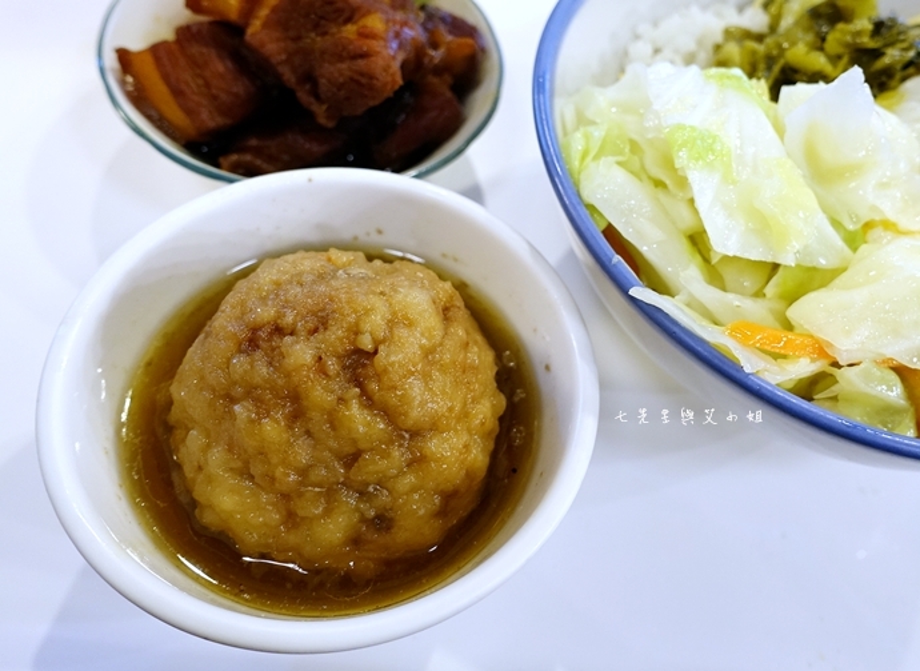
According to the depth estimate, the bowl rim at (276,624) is 18.4 cm from the camera.
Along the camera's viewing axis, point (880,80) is 28.1 cm out.
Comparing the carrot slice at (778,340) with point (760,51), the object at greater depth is point (760,51).
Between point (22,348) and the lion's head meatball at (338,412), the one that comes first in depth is the lion's head meatball at (338,412).
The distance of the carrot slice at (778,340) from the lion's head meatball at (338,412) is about 10.1 cm.
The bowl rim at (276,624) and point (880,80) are 21.8 cm apart.
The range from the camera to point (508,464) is 23.0 cm.
